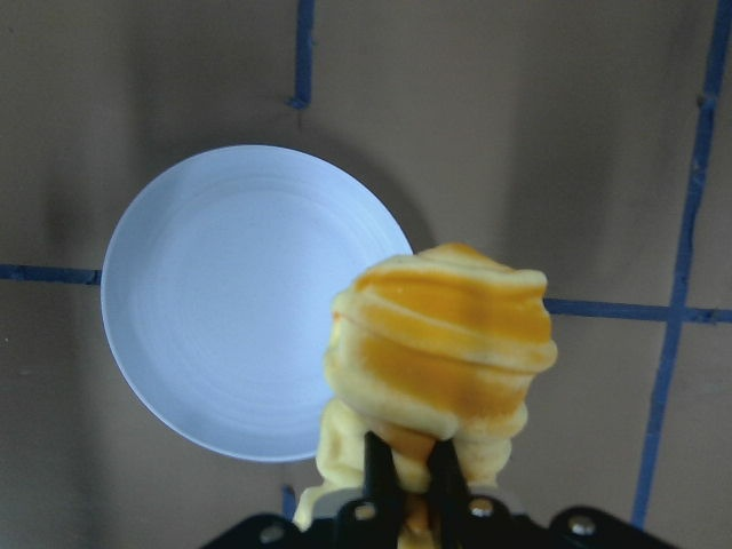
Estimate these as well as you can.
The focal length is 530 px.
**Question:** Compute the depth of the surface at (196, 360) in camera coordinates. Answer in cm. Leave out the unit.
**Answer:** 35.3

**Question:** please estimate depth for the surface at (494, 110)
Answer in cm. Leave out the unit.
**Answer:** 31.3

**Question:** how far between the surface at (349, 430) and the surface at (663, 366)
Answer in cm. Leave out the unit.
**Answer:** 26.9

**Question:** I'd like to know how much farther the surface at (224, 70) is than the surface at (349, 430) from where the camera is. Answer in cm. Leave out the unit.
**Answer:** 15.9

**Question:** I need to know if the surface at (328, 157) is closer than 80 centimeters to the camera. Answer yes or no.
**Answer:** Yes

